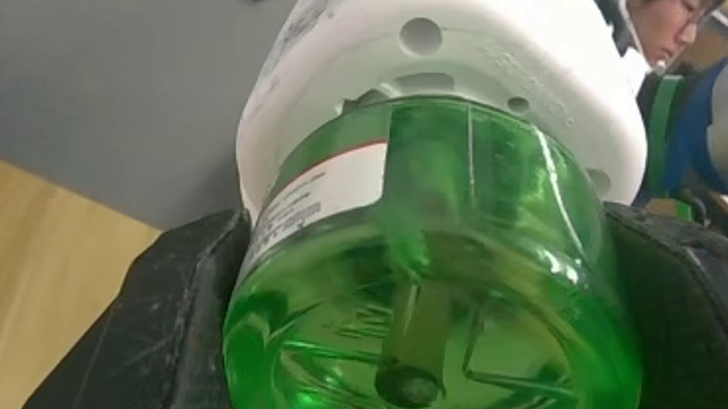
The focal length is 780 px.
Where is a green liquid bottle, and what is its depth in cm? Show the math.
Pixel: (429, 345)
Edge pixels: (224, 348), (612, 270)
Size in pixels = √((612 - 224)² + (348 - 270)²) = 396 px
Physical size ≈ 4.0 cm
Distance from the camera = focal length × physical size / size in pixels = 780 × 4.0 / 396 = 7.9 cm
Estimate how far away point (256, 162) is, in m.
0.11
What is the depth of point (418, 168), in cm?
8.0
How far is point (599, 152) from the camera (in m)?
0.10
